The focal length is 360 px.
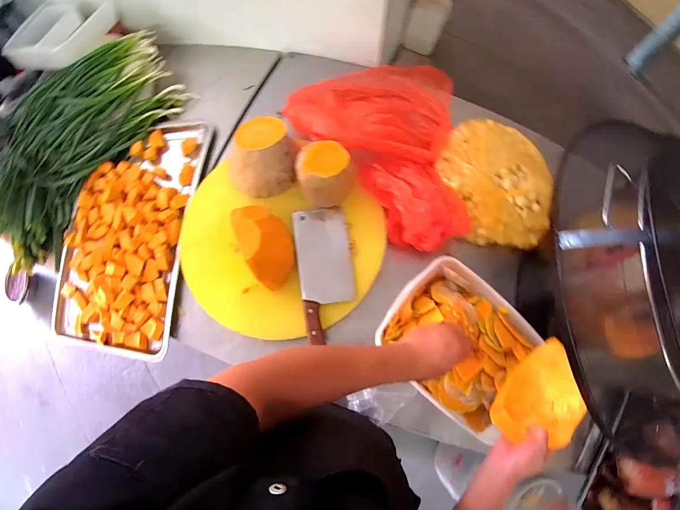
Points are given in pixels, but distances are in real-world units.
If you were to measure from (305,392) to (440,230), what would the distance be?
40.8cm

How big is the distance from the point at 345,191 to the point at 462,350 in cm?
38.6

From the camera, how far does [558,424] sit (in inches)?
17.17

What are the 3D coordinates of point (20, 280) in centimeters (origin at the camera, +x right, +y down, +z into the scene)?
(-182.9, 5.1, 141.6)

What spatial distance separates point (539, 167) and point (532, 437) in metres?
0.58

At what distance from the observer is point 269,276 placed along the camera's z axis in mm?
610

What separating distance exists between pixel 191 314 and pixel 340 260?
0.34 meters

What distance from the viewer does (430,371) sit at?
0.47 meters

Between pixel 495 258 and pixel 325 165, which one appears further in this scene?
pixel 495 258

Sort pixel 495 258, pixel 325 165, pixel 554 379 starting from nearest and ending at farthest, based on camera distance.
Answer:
pixel 554 379 < pixel 325 165 < pixel 495 258

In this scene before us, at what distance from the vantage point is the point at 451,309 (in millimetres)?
596

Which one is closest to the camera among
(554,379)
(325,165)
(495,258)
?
(554,379)

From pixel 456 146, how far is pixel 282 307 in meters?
0.46

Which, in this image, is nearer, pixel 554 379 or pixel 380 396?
pixel 554 379

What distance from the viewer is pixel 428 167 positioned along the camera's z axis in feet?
2.34

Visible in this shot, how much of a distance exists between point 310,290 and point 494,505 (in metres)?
0.48

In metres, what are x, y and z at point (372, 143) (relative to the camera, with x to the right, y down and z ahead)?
(0.059, -0.214, 0.655)

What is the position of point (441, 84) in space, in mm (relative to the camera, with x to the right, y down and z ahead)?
(225, -401, 733)

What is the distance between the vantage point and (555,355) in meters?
0.48

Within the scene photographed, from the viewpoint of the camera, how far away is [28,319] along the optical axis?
142.8cm

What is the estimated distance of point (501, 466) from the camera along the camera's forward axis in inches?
14.62

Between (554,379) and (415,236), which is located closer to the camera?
(554,379)

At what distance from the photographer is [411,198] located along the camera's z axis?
0.58 meters
